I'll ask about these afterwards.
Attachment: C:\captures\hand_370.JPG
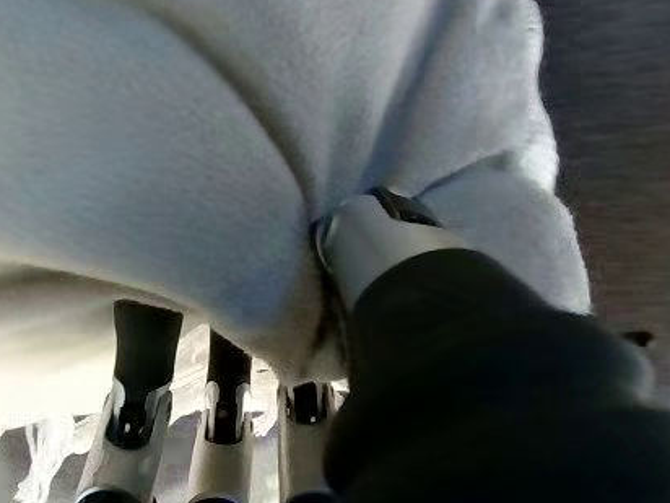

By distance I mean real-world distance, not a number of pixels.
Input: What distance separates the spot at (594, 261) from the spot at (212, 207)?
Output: Close to 0.538 m.
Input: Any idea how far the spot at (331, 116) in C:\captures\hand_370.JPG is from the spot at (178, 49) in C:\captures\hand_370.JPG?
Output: That's roughly 0.030 m.
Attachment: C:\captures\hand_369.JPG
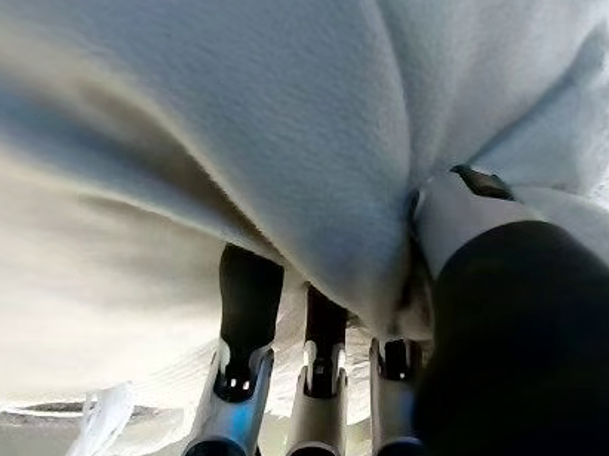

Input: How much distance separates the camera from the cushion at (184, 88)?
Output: I'd estimate 0.079 m.
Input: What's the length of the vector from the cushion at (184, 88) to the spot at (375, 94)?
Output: approx 0.034 m
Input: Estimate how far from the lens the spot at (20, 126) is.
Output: About 0.080 m from the camera.
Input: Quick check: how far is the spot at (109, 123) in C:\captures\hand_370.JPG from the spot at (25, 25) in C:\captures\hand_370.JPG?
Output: I'd say 0.016 m.
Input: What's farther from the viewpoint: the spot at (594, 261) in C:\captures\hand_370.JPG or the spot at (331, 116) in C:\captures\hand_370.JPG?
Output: The spot at (594, 261) in C:\captures\hand_370.JPG is further away.
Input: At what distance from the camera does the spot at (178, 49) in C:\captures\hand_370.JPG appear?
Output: I'd say 0.076 m.
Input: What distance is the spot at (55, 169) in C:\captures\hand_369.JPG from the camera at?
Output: Its depth is about 0.083 m.
